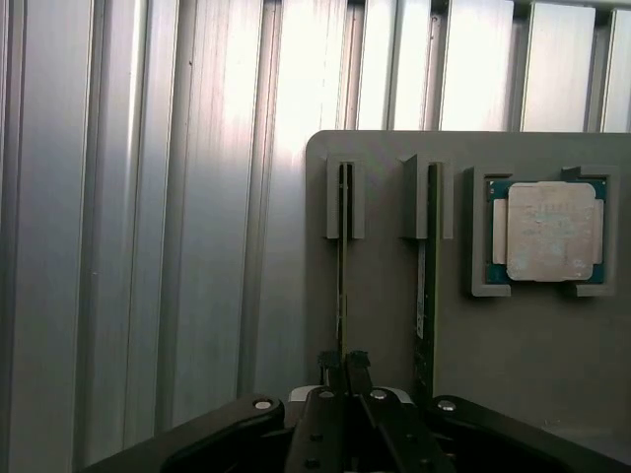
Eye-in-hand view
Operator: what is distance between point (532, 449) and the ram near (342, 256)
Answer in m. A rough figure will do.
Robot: 0.10 metres
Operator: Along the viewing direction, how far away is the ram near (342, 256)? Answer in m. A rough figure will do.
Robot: 0.16 metres
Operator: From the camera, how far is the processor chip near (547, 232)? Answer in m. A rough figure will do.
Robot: 0.17 metres
